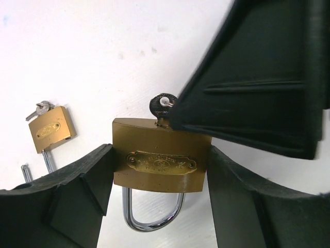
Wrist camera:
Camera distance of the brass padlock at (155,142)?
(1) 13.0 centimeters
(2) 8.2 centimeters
(1) 13.0 centimeters
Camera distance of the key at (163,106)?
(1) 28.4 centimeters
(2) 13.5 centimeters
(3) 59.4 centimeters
(2) 13.5 centimeters
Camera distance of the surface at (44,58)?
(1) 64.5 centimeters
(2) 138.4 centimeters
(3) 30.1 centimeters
(3) 30.1 centimeters
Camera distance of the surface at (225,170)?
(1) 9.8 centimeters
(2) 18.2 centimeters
(1) 9.8 centimeters
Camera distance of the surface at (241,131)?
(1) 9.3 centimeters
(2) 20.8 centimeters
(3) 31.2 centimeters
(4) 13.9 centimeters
(1) 9.3 centimeters
